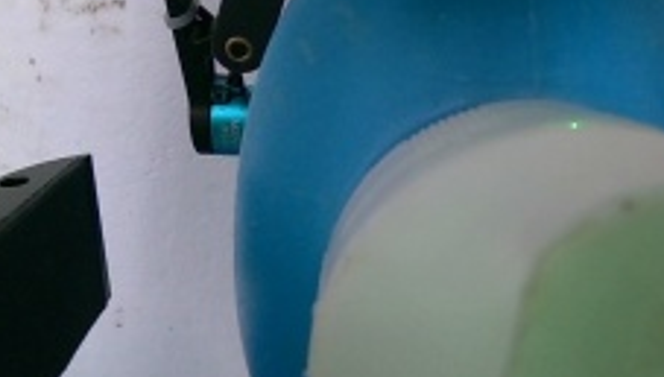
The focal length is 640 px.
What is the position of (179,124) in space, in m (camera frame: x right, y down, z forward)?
(-0.069, -0.030, 0.292)

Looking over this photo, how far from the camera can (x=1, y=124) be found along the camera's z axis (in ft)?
0.97

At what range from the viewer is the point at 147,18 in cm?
28.5

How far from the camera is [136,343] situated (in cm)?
30.8

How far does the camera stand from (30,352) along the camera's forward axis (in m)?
0.08

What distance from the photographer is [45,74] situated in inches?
11.46

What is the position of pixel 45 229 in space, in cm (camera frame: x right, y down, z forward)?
(-3.8, 0.5, 8.5)

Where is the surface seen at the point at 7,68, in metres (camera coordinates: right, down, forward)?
(-0.148, -0.055, 0.291)

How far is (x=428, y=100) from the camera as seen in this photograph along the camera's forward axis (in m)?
0.06

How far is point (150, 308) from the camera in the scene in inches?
12.00

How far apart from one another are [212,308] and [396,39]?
25.6 cm

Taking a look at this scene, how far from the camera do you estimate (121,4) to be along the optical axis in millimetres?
284

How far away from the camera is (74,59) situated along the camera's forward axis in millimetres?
289

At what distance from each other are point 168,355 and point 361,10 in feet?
0.89
